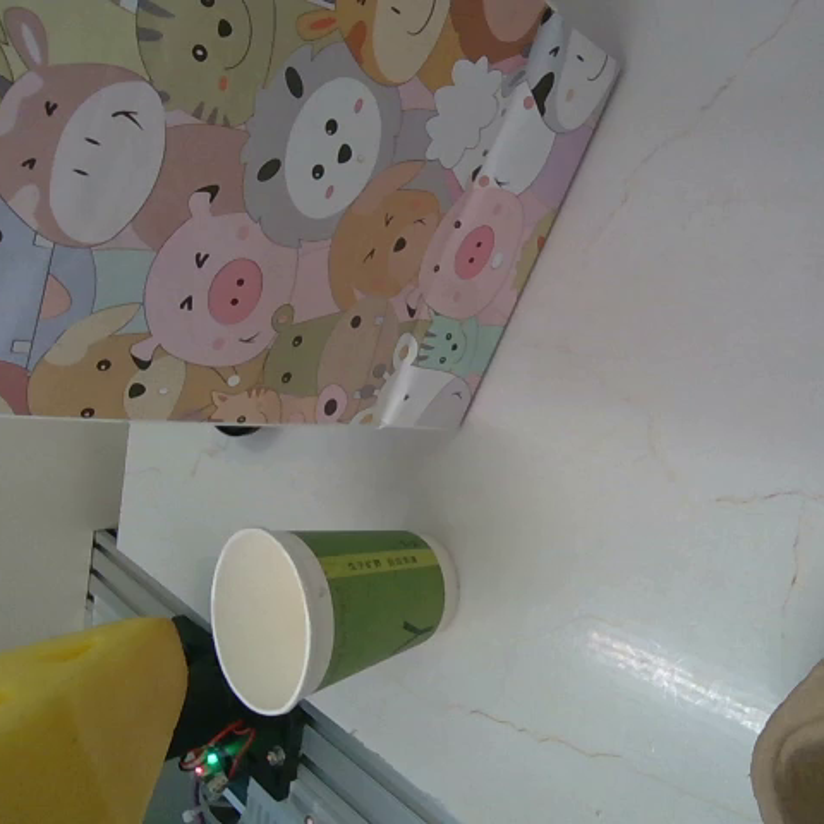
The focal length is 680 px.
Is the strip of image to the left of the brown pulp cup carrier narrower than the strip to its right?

no

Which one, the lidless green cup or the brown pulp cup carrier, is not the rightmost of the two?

the lidless green cup

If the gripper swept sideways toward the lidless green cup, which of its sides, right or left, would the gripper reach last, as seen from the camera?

left

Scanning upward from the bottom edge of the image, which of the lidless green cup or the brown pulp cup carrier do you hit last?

the lidless green cup

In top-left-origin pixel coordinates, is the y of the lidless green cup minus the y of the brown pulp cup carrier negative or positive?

negative

